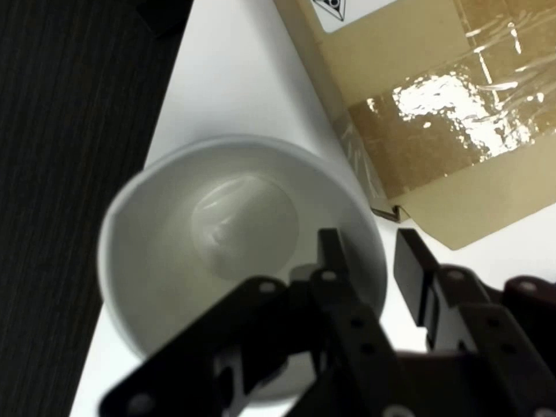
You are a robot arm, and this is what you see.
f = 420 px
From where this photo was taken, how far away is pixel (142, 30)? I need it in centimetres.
about 95.6cm
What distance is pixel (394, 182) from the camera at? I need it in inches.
about 8.3in
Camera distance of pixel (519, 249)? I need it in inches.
about 10.6in
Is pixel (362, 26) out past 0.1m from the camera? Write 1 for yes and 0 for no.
1
